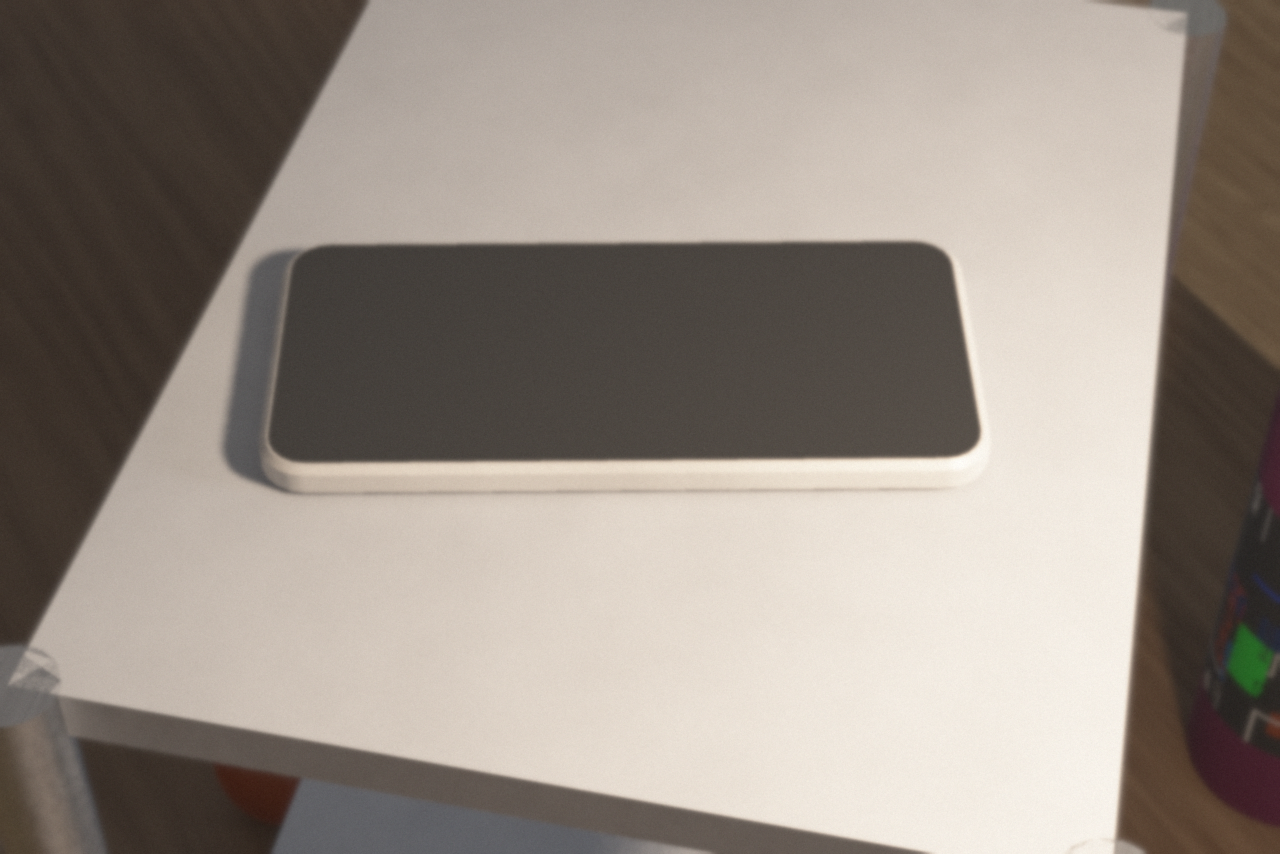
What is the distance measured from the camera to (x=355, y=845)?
64.4 cm

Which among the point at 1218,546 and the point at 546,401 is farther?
the point at 1218,546

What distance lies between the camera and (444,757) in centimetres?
43.4

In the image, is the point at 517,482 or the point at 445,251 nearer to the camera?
the point at 517,482

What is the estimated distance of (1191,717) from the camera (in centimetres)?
91.4

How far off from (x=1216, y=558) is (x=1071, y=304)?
0.496 metres

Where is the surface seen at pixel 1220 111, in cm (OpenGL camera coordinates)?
(62.9, 34.2, -252.9)

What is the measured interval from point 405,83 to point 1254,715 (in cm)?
44.1

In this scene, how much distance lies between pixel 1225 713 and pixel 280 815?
1.163ft

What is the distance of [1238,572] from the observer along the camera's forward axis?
2.764 feet

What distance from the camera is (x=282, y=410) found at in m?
0.488

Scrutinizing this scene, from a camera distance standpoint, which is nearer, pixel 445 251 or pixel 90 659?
pixel 90 659

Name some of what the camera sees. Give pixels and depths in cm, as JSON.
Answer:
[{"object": "phone", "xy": [623, 367], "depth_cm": 49.8}]

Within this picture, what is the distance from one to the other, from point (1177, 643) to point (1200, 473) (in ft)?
0.332

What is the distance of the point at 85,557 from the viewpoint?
1.539ft

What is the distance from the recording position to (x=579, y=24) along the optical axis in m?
0.602

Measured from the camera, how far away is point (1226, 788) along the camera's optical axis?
2.935ft

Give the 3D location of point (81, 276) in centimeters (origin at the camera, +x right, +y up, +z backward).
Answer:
(-26.7, 7.2, -111.8)
